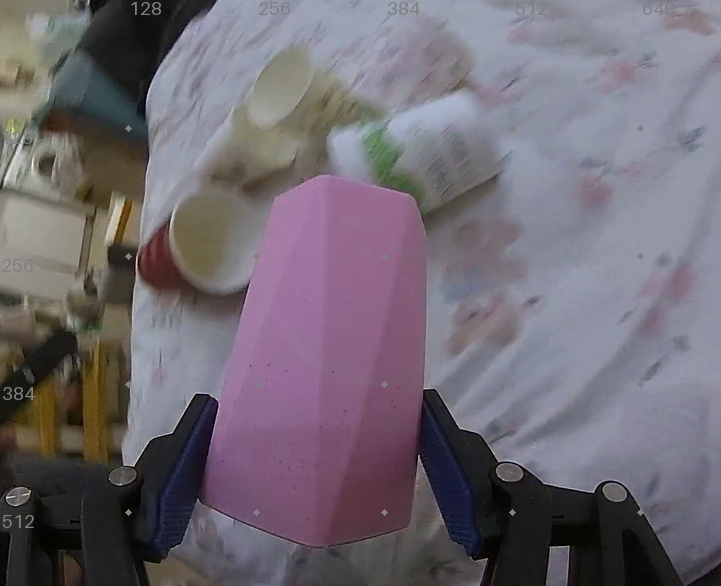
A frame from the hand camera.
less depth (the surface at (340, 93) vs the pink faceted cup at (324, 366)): pink faceted cup at (324, 366)
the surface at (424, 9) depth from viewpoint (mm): 284
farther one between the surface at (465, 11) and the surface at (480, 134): surface at (465, 11)
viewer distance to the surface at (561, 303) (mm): 173
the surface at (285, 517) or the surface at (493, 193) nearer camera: surface at (285, 517)
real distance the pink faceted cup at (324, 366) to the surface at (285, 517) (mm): 38
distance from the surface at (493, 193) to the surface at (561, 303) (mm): 76
